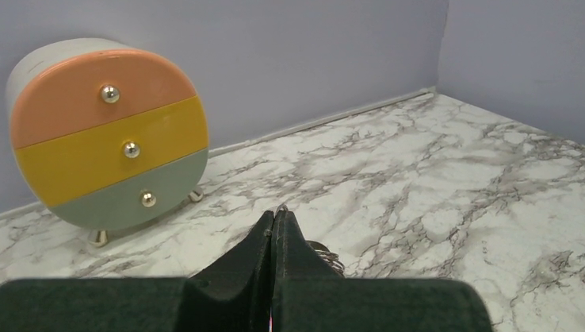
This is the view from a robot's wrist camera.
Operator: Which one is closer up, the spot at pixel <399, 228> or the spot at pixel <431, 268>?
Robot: spot at pixel <431, 268>
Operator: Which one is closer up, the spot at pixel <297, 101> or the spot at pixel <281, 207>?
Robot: spot at pixel <281, 207>
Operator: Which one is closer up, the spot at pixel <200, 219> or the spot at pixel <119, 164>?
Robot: spot at pixel <119, 164>
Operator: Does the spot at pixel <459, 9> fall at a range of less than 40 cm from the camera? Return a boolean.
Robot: false
